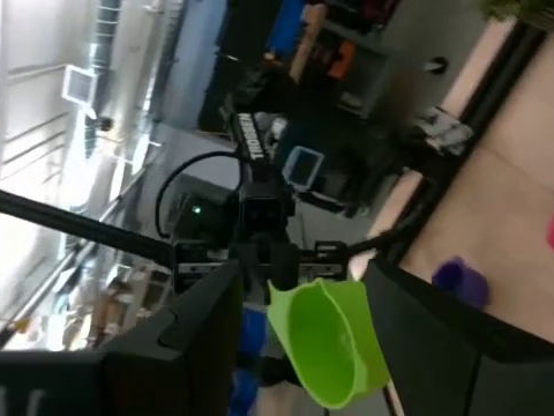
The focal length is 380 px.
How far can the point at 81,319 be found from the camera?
13.174 ft

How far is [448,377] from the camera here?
66 millimetres

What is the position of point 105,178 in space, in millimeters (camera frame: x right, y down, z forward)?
(-2244, -385, 4801)

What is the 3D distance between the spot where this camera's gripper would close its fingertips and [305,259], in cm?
29.3

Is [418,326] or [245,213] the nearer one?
[418,326]

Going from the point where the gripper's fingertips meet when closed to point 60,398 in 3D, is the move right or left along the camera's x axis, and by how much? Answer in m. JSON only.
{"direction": "left", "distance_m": 0.029}

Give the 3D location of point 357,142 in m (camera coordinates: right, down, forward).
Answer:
(0.144, -0.117, 0.677)

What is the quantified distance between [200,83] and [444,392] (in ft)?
17.163

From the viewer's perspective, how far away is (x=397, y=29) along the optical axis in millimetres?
3694

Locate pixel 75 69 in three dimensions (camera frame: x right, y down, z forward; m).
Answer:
(-2.057, -1.407, 3.726)

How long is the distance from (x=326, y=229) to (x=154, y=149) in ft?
9.683

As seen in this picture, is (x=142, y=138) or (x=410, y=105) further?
(x=142, y=138)

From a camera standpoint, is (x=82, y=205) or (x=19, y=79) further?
(x=82, y=205)

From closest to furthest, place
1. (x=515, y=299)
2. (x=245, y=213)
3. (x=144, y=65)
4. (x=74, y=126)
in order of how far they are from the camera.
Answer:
1. (x=245, y=213)
2. (x=515, y=299)
3. (x=74, y=126)
4. (x=144, y=65)

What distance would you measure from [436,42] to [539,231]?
277.6cm

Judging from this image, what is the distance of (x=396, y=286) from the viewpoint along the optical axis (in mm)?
86

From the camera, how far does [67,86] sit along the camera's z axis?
12.348 ft

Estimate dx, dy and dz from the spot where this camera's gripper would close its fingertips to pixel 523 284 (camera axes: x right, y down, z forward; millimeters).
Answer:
(305, 78, 368)

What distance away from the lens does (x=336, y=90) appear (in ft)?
12.529

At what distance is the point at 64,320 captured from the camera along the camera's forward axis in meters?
3.941

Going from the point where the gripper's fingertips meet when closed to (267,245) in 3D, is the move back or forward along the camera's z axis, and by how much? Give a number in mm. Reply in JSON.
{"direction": "forward", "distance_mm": 284}

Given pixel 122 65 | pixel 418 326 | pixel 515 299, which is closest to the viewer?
pixel 418 326

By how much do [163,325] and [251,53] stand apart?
15.659 feet

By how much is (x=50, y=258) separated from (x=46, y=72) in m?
2.079

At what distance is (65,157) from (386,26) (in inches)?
152.21

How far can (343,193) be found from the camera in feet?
9.942

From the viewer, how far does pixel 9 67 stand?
2.940m
